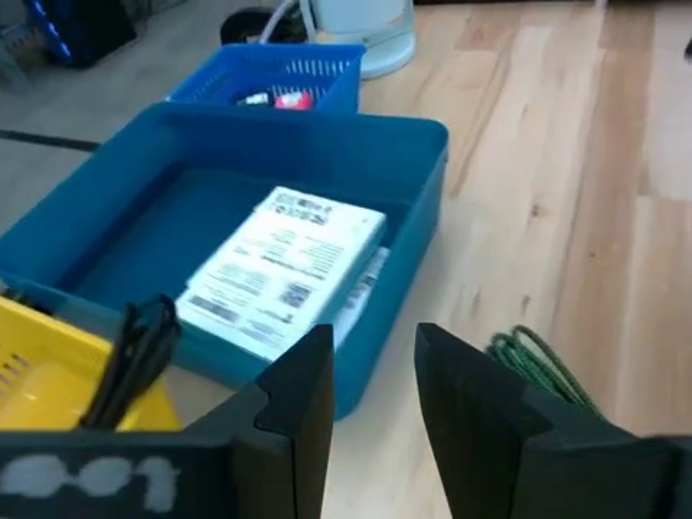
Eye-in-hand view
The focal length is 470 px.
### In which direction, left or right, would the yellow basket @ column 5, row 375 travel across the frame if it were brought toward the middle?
right

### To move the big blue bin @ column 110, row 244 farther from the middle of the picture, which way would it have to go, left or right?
left

